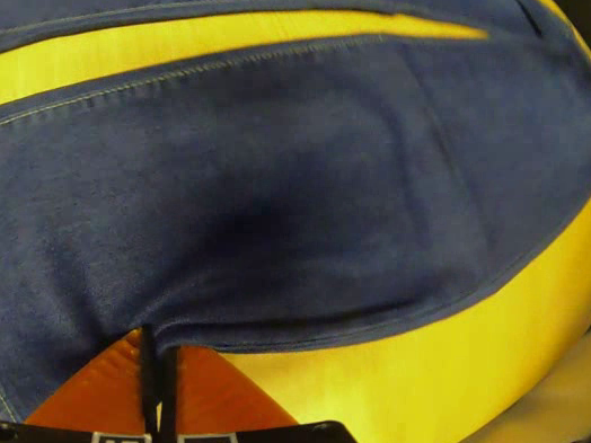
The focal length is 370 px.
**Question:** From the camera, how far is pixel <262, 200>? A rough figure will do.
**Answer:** 17 cm

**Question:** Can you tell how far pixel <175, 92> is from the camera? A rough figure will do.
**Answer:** 16 cm

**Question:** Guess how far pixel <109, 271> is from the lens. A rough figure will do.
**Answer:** 14 cm

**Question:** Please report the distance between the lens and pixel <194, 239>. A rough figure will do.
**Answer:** 16 cm

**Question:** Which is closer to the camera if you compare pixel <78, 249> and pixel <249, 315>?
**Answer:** pixel <78, 249>

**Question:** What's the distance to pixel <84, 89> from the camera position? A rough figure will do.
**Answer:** 15 cm

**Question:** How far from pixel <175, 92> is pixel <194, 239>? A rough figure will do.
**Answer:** 9 cm

